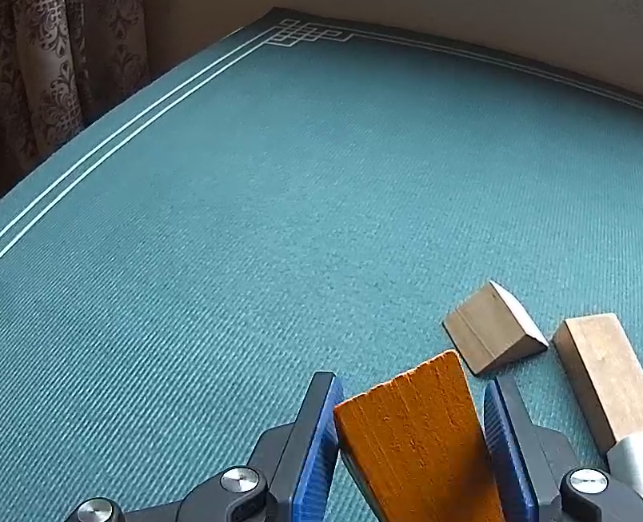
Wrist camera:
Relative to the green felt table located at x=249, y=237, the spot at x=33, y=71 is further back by 26.3 cm.
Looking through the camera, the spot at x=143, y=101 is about 34.7 cm away.
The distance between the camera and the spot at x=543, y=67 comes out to 41.4 cm.
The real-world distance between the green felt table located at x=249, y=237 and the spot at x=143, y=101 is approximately 18.3 cm.
